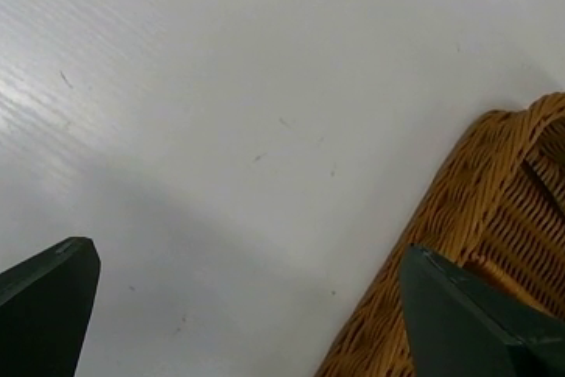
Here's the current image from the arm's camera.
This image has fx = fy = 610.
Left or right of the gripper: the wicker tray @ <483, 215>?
right
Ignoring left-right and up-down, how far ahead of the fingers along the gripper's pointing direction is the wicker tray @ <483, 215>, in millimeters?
131 millimeters
